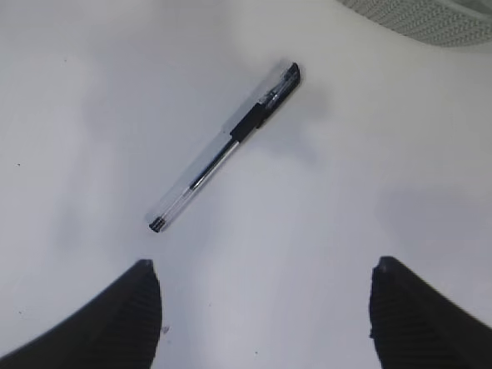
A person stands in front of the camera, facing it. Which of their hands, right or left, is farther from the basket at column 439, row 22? right
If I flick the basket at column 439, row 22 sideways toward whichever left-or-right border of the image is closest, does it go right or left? right
